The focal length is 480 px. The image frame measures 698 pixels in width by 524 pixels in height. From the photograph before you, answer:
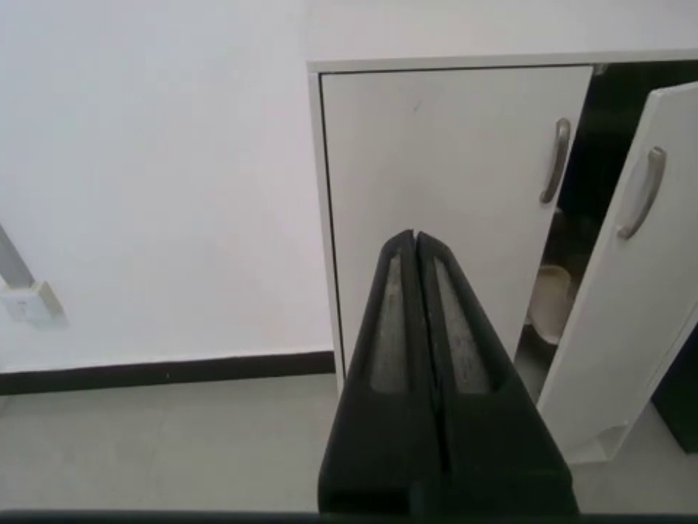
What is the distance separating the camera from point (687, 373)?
2.565ft

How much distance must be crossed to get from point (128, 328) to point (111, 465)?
0.794 feet

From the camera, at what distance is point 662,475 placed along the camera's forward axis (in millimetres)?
800

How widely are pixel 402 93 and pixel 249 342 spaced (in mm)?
653

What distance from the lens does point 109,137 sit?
666mm

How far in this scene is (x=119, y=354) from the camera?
0.926 meters

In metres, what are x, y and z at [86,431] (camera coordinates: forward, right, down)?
(0.912, -0.487, 0.316)

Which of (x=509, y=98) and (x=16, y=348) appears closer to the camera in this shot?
(x=509, y=98)

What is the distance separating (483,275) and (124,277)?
0.597m

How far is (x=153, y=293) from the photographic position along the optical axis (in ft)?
2.747

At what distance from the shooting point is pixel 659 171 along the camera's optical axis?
39.3cm

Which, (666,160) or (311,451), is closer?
(666,160)

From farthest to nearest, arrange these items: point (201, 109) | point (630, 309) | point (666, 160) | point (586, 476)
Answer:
point (586, 476) → point (201, 109) → point (630, 309) → point (666, 160)

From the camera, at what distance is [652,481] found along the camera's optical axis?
79.5 centimetres

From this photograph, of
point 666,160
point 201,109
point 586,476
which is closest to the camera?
point 666,160

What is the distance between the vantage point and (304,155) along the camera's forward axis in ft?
2.232

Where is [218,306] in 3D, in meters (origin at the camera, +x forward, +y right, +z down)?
(0.860, -0.229, 0.079)

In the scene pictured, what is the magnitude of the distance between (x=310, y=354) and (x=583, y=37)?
0.710m

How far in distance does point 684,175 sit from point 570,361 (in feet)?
0.846

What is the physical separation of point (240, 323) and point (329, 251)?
47.4 cm

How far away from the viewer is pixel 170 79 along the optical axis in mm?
623

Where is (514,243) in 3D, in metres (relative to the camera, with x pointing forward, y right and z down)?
(0.490, 0.172, -0.019)

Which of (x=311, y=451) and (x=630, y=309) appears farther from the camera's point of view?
(x=311, y=451)
